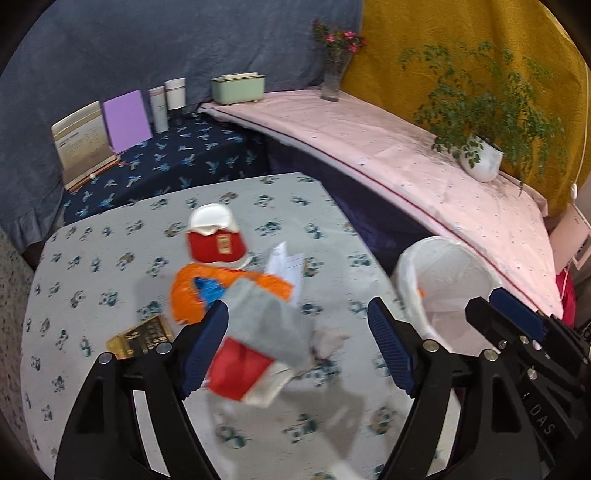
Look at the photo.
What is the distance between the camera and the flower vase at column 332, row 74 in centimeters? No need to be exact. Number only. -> 87
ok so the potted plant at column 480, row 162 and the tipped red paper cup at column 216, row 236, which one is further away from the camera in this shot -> potted plant
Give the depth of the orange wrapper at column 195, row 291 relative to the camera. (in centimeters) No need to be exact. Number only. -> 24
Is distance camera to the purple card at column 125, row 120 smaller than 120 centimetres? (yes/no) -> Yes.
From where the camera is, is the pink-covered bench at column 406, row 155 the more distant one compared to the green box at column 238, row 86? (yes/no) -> No.
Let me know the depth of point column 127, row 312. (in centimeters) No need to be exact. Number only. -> 23
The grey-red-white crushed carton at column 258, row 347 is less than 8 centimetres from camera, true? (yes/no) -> No.
